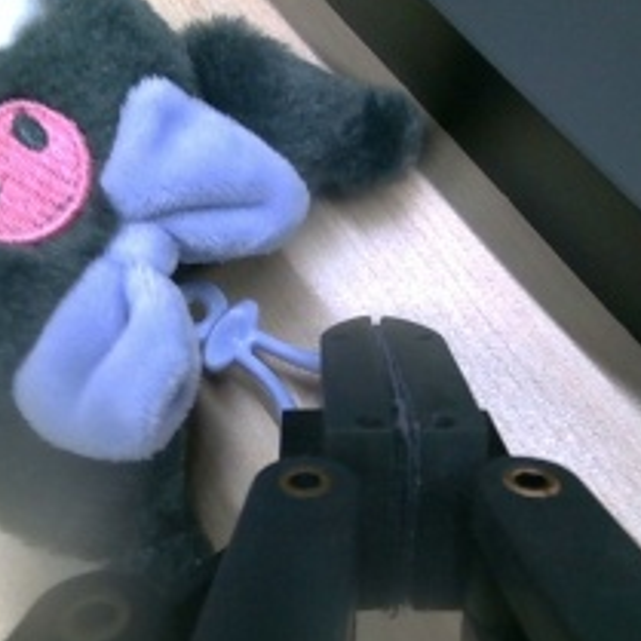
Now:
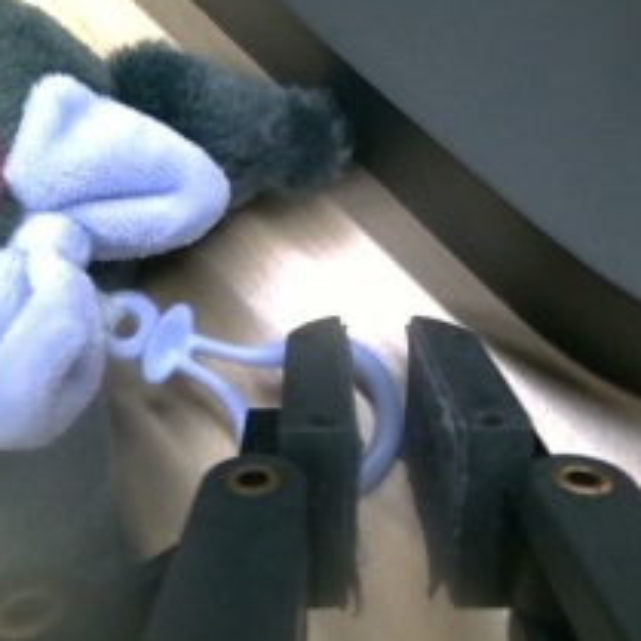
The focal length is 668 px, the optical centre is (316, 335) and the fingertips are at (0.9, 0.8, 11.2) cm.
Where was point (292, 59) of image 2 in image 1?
[398, 34]
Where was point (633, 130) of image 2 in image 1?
out of view
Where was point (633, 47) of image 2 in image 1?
out of view
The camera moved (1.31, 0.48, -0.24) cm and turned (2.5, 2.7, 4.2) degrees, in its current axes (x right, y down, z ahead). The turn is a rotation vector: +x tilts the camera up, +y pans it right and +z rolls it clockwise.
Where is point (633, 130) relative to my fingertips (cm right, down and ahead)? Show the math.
In image 1: out of view, so can't triangulate
Depth by eye ≈ 12.6 cm
Right of the camera = (x − centre x) × depth ÷ focal length = (633 − 316) × 12.6 ÷ 668 = 6.0 cm
Down from the camera = (y − centre y) × depth ÷ focal length = (130 − 335) × 12.6 ÷ 668 = -3.9 cm
From the fingertips = (right, down, depth) − fingertips = (6.0, -3.9, 12.6) − (0.9, 0.8, 11.2) = (5.1, -4.7, 1.4) cm
Between the fingers? no
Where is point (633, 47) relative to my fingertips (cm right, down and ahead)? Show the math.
In image 1: out of view, so can't triangulate
Depth by eye ≈ 13.2 cm
Right of the camera = (x − centre x) × depth ÷ focal length = (633 − 316) × 13.2 ÷ 668 = 6.3 cm
Down from the camera = (y − centre y) × depth ÷ focal length = (47 − 335) × 13.2 ÷ 668 = -5.7 cm
From the fingertips = (right, down, depth) − fingertips = (6.3, -5.7, 13.2) − (0.9, 0.8, 11.2) = (5.4, -6.5, 2.0) cm
Between the fingers? no
